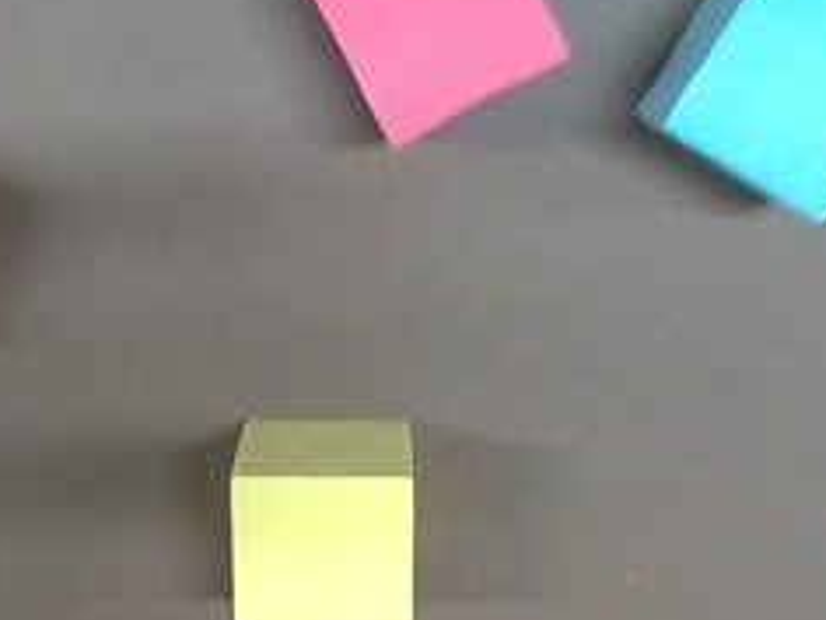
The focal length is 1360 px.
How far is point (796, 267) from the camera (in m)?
0.471
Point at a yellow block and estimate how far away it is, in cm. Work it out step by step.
Pixel: (323, 485)
Edge pixels: (232, 532), (411, 532)
Apparent size = 411 - 232 = 179 px
Actual size ≈ 5.8 cm
Distance from the camera = focal length · actual size / apparent size = 1360 · 5.8 / 179 = 44.1 cm
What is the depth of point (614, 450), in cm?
49.2
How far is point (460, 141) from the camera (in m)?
0.466
